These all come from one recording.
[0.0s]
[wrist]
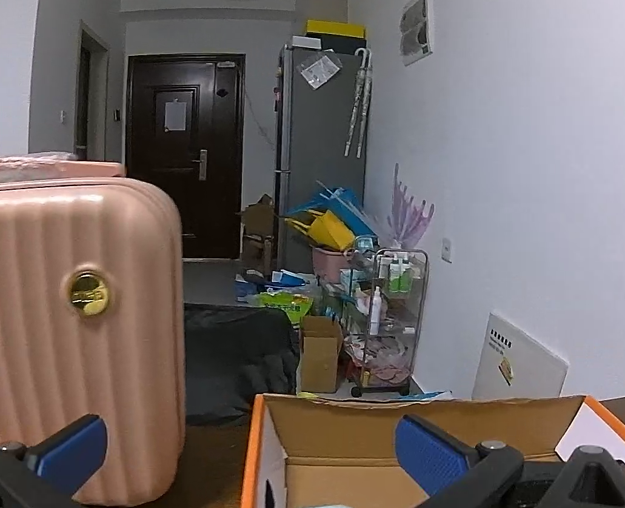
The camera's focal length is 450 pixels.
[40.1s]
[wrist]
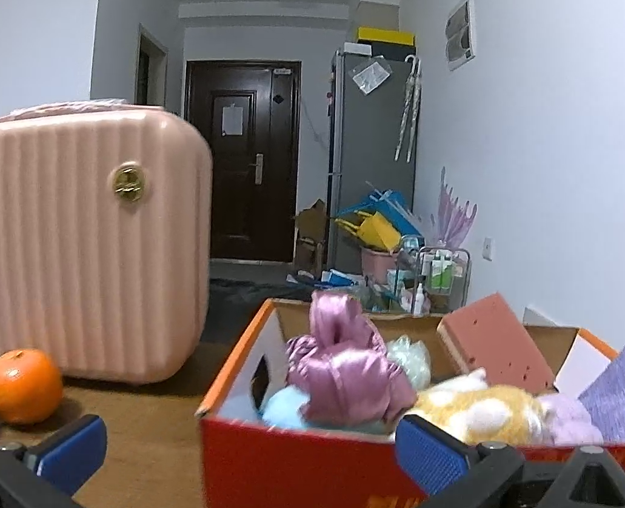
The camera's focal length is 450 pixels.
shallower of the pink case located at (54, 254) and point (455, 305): The pink case located at (54, 254)
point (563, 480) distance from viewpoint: 8 centimetres
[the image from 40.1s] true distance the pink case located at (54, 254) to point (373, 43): 301 centimetres
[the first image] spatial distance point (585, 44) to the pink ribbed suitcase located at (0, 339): 131 centimetres
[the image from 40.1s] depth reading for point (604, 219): 103 centimetres
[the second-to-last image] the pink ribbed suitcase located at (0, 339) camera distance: 23 centimetres
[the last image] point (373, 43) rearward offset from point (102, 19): 59 centimetres
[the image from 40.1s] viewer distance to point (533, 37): 134 centimetres
